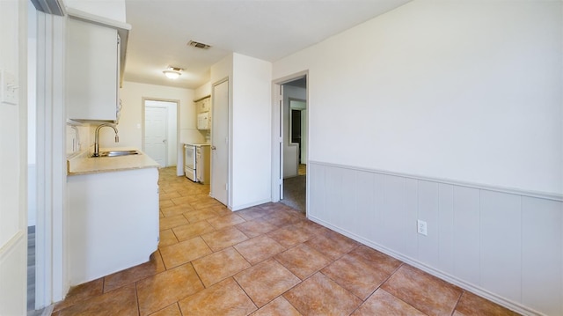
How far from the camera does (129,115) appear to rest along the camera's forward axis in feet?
17.4

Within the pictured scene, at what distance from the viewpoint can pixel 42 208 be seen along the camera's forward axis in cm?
148

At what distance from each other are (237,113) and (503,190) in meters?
3.02

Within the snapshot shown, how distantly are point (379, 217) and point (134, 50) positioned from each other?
4061 mm

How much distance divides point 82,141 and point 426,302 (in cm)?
429

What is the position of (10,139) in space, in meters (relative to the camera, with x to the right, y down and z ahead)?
(-1.01, -0.07, 0.83)

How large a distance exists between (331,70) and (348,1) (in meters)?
0.80

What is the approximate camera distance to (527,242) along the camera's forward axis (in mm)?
1494

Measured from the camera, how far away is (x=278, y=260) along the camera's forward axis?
2088 mm

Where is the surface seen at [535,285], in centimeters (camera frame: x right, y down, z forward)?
(168, 85, 148)

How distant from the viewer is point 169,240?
2.45 metres

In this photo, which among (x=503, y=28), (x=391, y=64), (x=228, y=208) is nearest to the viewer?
(x=503, y=28)

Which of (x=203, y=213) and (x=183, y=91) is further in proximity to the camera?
(x=183, y=91)

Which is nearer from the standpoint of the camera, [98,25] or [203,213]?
[98,25]

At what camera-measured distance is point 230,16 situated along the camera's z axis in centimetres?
231

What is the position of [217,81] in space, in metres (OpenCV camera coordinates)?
(-1.07, -1.29, 3.74)

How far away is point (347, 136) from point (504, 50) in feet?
4.55

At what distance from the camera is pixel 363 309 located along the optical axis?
1.52 meters

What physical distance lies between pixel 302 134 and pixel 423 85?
6.27m

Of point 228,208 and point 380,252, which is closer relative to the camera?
point 380,252

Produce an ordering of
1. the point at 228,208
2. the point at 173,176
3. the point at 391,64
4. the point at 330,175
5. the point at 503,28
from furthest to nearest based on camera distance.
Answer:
the point at 173,176
the point at 228,208
the point at 330,175
the point at 391,64
the point at 503,28

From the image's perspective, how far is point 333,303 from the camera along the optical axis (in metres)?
1.58

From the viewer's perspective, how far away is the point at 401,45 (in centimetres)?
208
